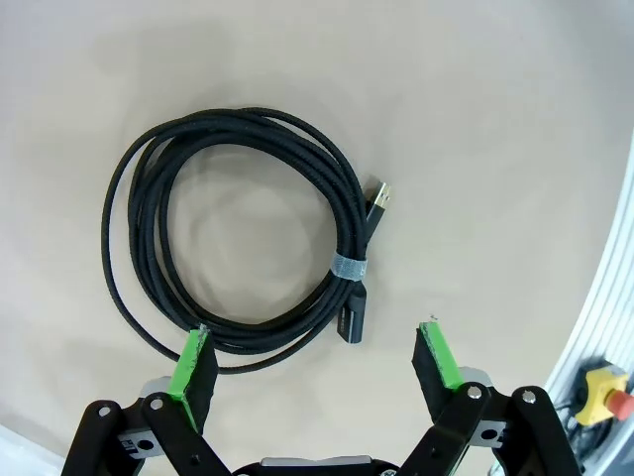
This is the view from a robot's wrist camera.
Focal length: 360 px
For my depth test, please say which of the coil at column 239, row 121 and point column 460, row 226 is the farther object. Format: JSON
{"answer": "point column 460, row 226"}
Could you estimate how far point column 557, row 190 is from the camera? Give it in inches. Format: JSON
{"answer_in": 7.7}
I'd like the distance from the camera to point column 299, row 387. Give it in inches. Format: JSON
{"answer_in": 8.7}
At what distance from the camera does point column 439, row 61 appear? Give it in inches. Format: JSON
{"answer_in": 6.9}
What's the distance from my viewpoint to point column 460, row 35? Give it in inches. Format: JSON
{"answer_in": 6.7}
